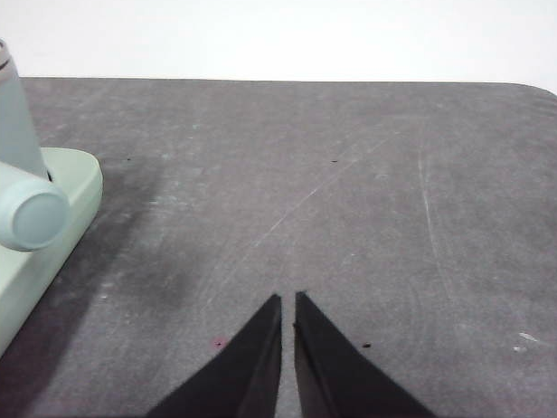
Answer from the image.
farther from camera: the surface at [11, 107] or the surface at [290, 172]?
the surface at [290, 172]
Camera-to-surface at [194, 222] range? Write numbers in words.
thirty-five centimetres
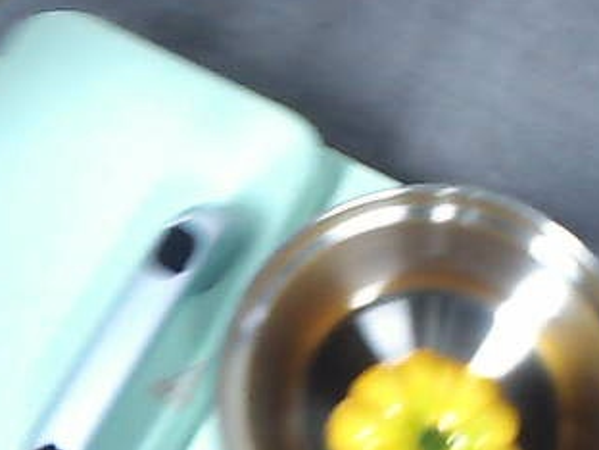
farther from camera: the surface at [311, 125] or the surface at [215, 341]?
the surface at [311, 125]
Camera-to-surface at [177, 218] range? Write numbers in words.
thirty-four centimetres
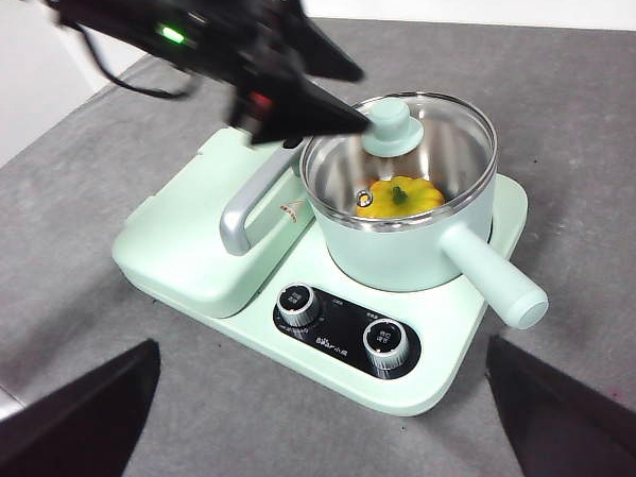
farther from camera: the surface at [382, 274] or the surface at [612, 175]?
the surface at [612, 175]
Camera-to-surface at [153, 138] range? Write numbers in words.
seventy-seven centimetres
